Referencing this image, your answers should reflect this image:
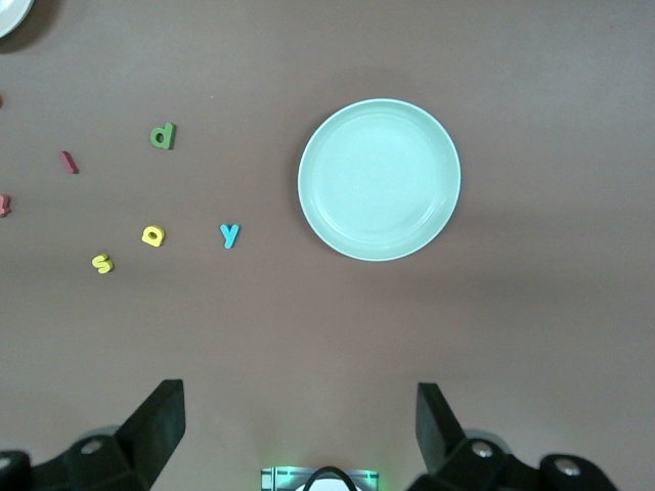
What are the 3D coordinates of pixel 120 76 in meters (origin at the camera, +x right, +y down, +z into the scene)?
(-0.250, -0.204, 0.468)

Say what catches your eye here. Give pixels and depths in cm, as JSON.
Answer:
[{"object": "green plate", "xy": [379, 179], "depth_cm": 50.4}]

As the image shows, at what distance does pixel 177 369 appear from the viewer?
59.7 centimetres

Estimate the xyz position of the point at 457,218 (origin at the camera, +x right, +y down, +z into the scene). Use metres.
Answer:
(0.170, -0.038, 0.525)

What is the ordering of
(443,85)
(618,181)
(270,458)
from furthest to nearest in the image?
(270,458), (618,181), (443,85)

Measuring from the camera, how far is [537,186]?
1.683 feet

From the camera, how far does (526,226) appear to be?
1.737 ft

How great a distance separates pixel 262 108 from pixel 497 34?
0.290 meters

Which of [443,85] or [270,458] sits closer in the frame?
[443,85]

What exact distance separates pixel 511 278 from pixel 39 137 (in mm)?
645

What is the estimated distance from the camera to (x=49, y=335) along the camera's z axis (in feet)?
1.892

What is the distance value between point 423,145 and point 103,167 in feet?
1.325

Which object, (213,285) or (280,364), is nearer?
(213,285)

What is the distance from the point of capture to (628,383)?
60.9 cm

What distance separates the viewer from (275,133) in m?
0.490

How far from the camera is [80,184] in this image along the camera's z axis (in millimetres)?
507

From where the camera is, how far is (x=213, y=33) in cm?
45.5

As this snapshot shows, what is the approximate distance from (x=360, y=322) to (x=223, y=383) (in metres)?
0.232
